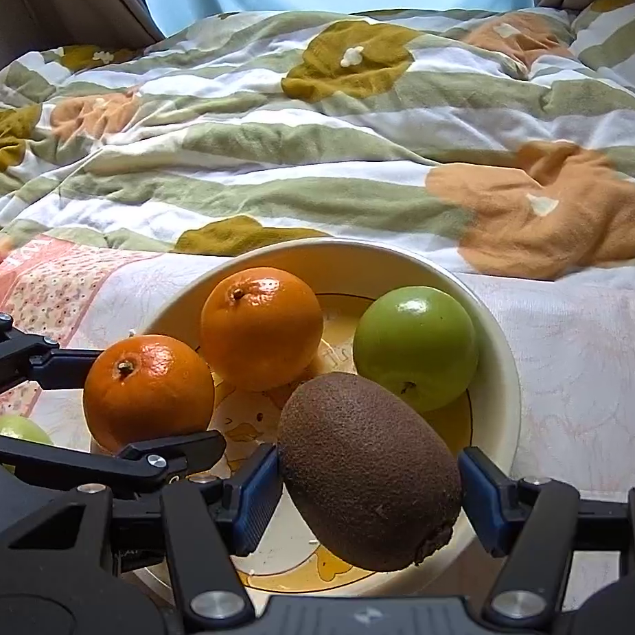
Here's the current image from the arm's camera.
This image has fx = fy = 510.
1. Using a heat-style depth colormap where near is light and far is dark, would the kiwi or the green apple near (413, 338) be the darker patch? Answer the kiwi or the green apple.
the green apple
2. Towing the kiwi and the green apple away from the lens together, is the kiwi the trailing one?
yes
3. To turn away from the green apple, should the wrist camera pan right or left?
left
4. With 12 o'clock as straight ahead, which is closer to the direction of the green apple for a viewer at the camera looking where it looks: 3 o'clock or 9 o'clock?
3 o'clock
